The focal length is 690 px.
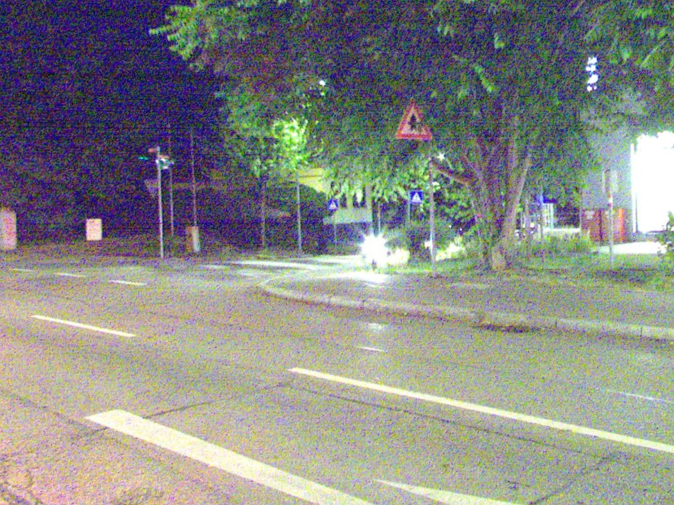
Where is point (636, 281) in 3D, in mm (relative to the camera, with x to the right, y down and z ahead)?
(4982, 491, 10973)

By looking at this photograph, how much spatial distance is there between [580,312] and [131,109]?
1224 inches

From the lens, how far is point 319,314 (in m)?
10.1

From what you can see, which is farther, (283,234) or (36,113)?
(283,234)

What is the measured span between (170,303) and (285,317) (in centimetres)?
325

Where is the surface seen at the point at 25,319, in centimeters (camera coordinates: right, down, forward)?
(-436, 92, 1076)

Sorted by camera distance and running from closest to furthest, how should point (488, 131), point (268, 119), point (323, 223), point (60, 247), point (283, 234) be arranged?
1. point (488, 131)
2. point (268, 119)
3. point (60, 247)
4. point (283, 234)
5. point (323, 223)

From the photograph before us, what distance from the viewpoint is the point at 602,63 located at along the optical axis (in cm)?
1066

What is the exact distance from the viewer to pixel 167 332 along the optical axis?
9026mm

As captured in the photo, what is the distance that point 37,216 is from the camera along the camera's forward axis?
3253 centimetres

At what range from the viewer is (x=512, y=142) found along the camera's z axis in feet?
41.2

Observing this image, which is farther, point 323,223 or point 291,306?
point 323,223

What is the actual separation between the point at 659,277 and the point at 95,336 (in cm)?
836

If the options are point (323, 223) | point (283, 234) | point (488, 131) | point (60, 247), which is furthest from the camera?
point (323, 223)

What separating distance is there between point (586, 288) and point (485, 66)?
11.8ft

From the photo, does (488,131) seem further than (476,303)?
Yes

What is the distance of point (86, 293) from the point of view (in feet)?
47.4

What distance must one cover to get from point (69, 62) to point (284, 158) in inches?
412

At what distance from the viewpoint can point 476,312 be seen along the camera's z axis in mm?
8968

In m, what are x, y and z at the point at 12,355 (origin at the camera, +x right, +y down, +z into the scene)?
(-3.33, 1.03, 7.92)

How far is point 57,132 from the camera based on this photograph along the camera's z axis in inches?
1325

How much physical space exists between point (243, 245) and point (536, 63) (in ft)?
100

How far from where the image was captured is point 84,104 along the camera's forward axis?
33.8 metres
